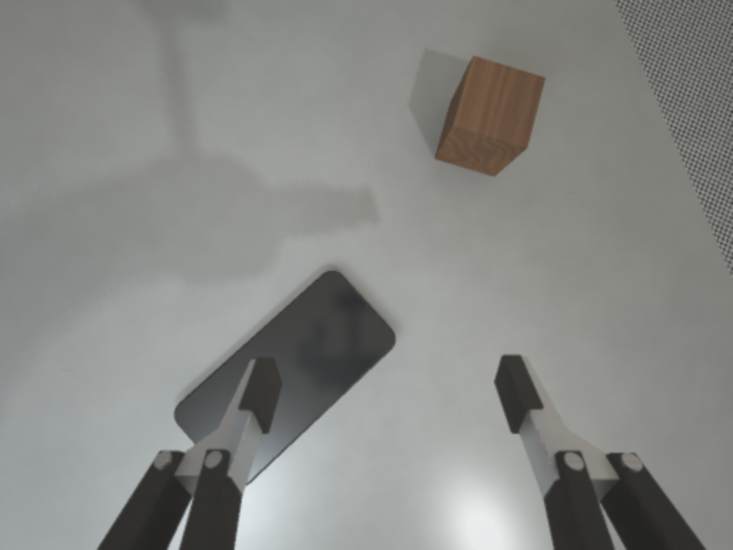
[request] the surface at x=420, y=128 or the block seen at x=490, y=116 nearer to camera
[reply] block seen at x=490, y=116
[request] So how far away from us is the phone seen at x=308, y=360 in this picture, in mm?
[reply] 227
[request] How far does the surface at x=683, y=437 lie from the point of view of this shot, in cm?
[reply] 24.2
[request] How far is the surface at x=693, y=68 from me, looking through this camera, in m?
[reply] 1.125
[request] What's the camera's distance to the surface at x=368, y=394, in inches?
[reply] 9.3
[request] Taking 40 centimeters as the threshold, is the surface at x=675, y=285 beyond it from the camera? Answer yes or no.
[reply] no
